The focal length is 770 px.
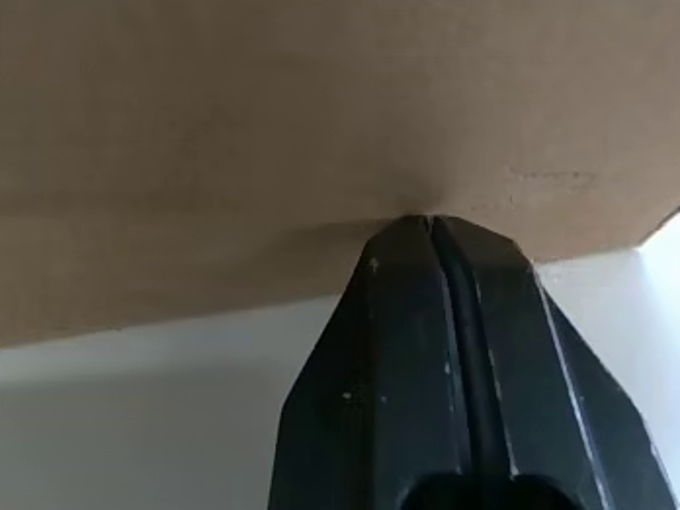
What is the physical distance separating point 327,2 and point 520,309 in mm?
32

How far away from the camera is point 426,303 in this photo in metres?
0.07

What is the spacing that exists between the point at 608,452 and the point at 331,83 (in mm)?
39

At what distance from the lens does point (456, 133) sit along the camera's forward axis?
82mm

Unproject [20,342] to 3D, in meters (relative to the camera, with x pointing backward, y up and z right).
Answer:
(-0.098, -0.011, -0.040)

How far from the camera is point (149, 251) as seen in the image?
0.284ft

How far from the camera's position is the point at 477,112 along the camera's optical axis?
0.262 ft

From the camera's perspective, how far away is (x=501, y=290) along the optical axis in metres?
0.07

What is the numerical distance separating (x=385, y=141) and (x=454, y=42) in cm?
1.4

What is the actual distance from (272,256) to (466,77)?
0.03 m

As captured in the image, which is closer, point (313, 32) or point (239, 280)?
point (313, 32)

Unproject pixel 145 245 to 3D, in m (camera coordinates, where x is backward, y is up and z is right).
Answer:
(-0.085, 0.001, -0.021)

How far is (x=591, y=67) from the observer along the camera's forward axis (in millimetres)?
80

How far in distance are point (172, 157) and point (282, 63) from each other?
0.01 m

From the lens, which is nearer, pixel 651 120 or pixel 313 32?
pixel 313 32

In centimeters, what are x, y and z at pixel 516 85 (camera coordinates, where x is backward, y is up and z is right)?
(-7.8, 1.8, 1.8)

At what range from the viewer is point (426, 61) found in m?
0.07

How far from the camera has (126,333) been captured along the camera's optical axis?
0.335ft

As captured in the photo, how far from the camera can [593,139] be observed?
0.309 feet

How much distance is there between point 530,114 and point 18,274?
5.8cm

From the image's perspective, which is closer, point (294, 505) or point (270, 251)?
point (294, 505)
